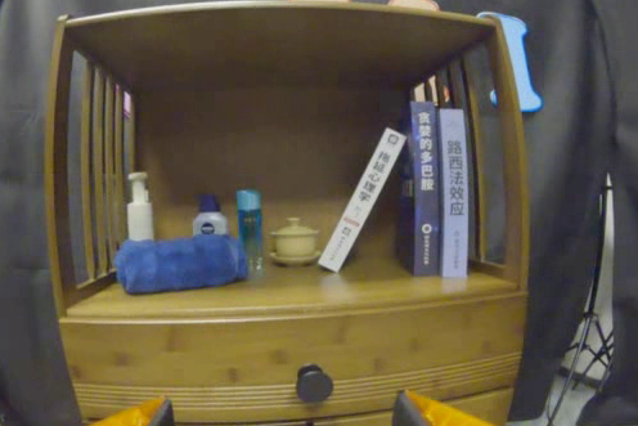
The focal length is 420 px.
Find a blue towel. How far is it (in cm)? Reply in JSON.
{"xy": [193, 261], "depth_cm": 53.0}
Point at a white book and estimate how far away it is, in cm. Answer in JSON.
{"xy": [354, 220], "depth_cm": 62.0}
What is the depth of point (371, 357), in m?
0.437
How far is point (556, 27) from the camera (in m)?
0.840
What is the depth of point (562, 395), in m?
1.023
